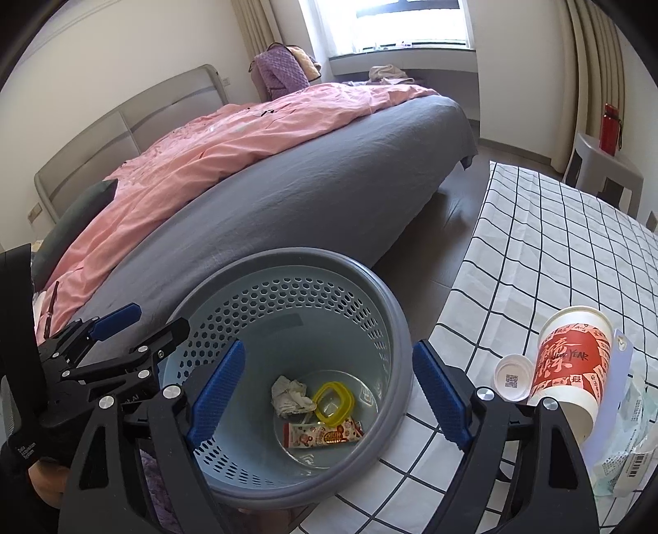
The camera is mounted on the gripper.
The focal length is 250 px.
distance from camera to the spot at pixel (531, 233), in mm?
241mm

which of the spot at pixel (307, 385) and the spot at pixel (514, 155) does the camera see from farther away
the spot at pixel (514, 155)

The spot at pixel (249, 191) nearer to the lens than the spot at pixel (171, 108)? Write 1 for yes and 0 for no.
1

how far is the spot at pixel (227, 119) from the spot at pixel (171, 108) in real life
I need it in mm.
993mm

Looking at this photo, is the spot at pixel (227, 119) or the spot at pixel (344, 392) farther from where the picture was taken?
the spot at pixel (227, 119)

